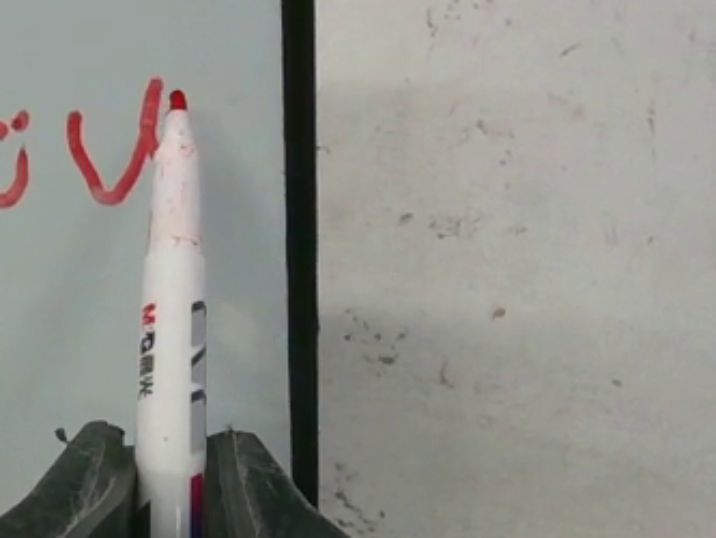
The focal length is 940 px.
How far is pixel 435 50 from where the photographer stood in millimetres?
368

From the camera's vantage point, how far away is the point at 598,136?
357 millimetres

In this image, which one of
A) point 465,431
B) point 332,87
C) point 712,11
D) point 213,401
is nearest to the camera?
point 213,401

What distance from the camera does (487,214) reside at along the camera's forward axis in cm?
33.9

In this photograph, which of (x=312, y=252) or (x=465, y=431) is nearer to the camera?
(x=312, y=252)

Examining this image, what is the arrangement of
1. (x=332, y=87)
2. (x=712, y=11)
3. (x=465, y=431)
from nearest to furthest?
(x=465, y=431)
(x=332, y=87)
(x=712, y=11)

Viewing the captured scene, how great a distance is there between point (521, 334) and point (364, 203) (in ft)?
0.229

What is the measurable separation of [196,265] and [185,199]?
0.013m

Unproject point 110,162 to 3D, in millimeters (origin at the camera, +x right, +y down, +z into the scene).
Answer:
(-48, -21, 178)

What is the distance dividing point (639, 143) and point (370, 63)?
0.100 meters

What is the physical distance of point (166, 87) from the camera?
173mm

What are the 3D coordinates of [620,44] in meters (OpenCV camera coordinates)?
(0.095, -0.083, 0.376)

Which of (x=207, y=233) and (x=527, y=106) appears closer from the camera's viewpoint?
(x=207, y=233)

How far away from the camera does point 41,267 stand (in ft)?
0.610

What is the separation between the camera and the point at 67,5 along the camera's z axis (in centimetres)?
16.7

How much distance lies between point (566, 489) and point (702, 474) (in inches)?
1.65

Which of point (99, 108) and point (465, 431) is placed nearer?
point (99, 108)

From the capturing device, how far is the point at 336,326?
31.5cm

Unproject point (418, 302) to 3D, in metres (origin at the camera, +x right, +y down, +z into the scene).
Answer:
(0.019, 0.011, 0.322)

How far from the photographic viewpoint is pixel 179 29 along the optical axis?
17.0cm

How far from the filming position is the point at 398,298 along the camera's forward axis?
1.055 ft

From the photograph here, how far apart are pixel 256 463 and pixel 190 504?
0.037 feet

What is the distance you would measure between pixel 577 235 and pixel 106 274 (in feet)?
0.643
